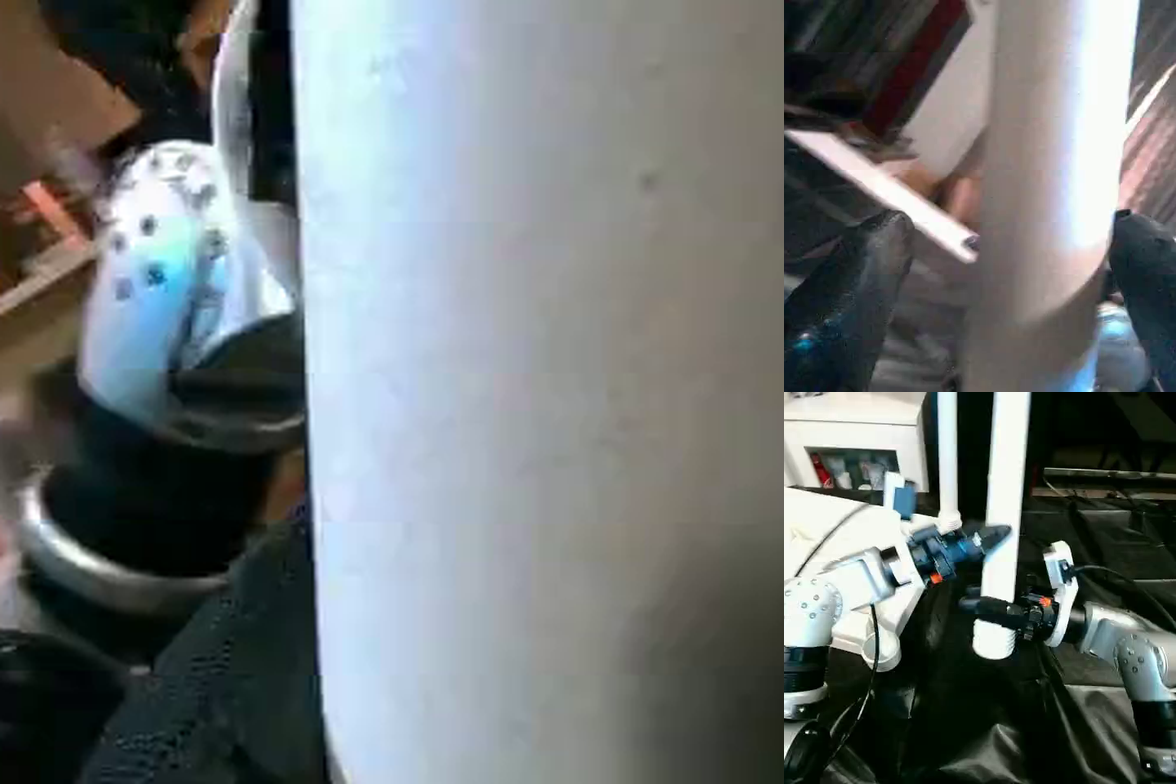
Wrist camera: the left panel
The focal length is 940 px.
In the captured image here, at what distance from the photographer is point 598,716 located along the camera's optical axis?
0.059 metres

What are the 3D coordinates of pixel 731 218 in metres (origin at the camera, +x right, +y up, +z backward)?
(0.019, 0.010, -0.051)

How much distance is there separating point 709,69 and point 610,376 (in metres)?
0.018

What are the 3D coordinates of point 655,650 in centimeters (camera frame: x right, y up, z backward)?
(1.7, -1.6, -5.7)

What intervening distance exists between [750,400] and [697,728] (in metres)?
0.022

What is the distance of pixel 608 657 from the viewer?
0.058m

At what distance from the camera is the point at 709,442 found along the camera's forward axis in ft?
0.176

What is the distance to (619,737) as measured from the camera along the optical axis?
5.9 cm

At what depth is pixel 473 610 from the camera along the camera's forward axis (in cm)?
6.0

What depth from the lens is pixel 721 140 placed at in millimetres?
50

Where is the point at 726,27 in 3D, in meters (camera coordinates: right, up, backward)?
(0.018, 0.019, -0.049)

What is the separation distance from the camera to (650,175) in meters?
0.051

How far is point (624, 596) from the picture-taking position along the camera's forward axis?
56mm

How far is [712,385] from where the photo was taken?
2.09 inches
